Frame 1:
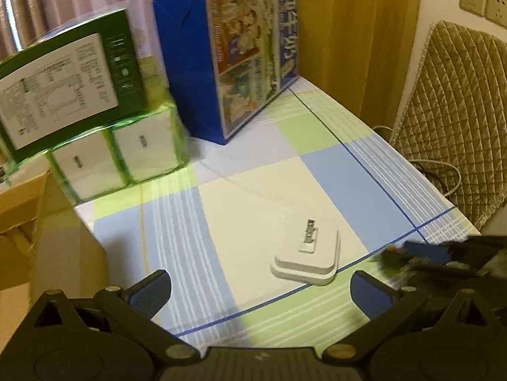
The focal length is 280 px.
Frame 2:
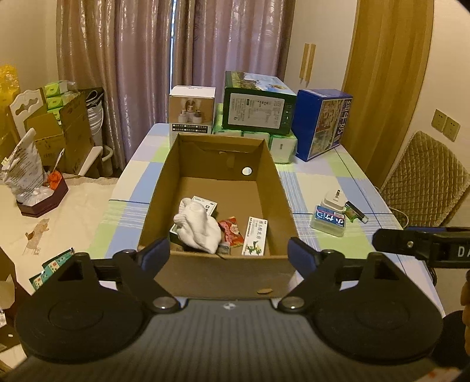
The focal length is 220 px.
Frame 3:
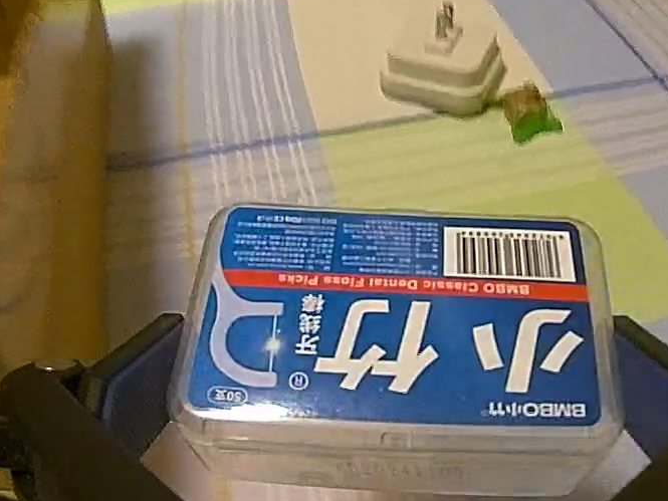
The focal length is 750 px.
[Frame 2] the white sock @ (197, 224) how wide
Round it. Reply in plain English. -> Just about 9 cm.
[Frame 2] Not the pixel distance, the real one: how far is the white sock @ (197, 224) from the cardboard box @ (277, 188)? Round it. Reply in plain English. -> That's roughly 16 cm.
